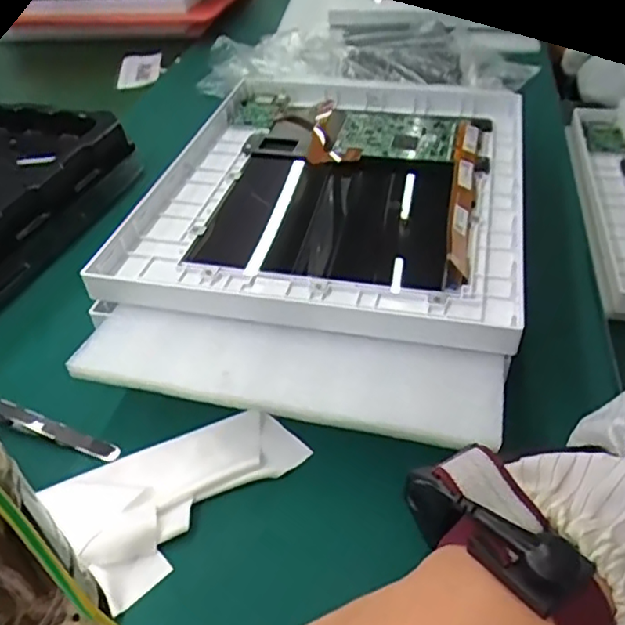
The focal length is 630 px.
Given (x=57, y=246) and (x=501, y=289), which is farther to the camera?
(x=57, y=246)

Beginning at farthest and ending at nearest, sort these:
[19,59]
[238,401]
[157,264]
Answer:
[19,59] → [157,264] → [238,401]

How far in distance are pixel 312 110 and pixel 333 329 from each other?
0.275 m

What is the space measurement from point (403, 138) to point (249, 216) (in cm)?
102.6

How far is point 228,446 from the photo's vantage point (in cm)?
34.3

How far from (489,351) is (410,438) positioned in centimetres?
6.8

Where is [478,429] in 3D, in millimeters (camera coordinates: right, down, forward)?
(79, 56, 299)

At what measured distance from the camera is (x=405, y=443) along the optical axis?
30.3 cm

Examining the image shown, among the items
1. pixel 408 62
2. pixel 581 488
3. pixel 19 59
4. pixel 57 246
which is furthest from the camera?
pixel 19 59

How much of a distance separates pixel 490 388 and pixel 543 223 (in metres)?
0.224

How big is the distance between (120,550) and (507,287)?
247mm

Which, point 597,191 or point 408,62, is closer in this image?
point 597,191

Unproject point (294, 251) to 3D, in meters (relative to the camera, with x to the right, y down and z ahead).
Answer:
(-0.046, -0.160, 1.635)

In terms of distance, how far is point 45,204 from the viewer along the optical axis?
46.8 cm

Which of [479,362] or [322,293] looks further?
[322,293]

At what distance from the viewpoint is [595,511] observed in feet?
0.662

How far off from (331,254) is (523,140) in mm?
1352

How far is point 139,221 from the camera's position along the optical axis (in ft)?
1.403

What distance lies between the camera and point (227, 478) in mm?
323

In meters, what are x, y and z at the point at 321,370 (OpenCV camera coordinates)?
(0.005, 0.031, 0.332)

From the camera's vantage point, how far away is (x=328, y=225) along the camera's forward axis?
1.749 metres

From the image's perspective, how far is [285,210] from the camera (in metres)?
1.538

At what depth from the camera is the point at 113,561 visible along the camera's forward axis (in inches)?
11.37
